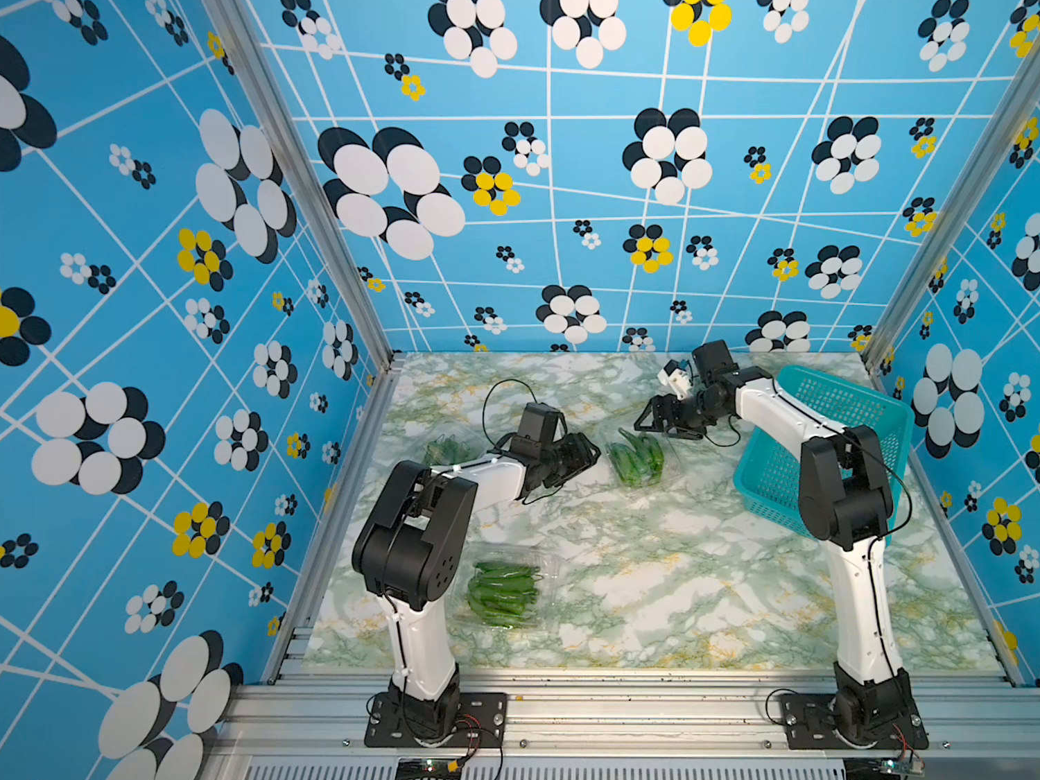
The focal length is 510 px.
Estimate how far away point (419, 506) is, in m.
0.569
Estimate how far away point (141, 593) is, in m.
0.622
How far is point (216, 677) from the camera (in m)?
0.745
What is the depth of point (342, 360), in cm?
109.4
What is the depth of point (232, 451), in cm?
76.7
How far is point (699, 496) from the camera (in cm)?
99.3
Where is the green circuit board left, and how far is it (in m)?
(407, 768), 0.732 m
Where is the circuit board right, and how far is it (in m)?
(865, 774), 0.712 m
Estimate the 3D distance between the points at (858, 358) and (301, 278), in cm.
122.0
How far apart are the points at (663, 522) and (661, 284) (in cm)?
50.6
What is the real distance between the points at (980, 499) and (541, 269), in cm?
95.1
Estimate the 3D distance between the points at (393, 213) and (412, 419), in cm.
42.3
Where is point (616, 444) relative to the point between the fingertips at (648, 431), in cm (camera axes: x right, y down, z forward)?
-6.2, 2.7, 2.3
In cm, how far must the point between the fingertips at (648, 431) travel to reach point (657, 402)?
10.1
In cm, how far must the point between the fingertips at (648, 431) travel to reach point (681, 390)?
11.2
